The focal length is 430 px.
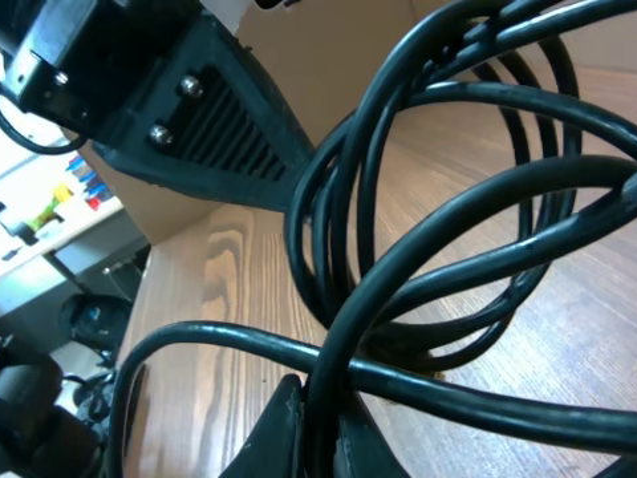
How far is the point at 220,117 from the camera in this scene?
15.4cm

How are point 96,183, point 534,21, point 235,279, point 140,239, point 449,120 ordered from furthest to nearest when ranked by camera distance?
point 140,239
point 96,183
point 449,120
point 235,279
point 534,21

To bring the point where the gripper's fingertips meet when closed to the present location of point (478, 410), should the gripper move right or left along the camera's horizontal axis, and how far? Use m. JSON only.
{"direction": "right", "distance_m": 0.026}

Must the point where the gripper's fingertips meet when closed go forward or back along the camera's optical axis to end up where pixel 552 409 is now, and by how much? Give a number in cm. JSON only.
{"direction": "back", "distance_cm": 2.9}

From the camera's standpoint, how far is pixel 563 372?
296 millimetres

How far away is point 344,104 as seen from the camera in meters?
0.86

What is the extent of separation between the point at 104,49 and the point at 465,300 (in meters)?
0.29

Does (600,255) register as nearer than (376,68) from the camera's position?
Yes

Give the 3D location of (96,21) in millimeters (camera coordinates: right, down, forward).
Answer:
(-73, -72, 141)

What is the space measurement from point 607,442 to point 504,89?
0.07m

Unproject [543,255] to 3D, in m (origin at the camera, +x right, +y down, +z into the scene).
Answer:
(0.039, 0.003, 0.075)

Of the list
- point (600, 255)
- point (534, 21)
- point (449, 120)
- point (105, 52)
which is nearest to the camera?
point (534, 21)

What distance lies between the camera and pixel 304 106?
0.85 m

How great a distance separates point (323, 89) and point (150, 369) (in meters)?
0.59

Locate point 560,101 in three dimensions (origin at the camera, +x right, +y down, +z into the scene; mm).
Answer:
(53, -30, 94)

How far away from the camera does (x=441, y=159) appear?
0.61 metres

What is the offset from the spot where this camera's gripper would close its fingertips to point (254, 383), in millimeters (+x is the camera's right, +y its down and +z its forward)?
(-65, 111, 341)

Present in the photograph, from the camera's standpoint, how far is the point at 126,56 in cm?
15.3

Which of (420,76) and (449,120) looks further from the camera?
(449,120)

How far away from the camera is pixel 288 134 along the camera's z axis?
14.8 cm

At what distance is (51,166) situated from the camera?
2.09 metres

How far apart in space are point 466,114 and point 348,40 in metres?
0.28

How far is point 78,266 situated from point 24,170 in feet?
1.86

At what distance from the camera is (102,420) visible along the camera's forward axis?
17.99 inches

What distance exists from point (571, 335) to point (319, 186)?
0.898ft

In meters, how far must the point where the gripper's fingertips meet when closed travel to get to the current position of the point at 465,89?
0.08

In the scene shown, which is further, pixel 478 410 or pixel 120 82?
pixel 120 82
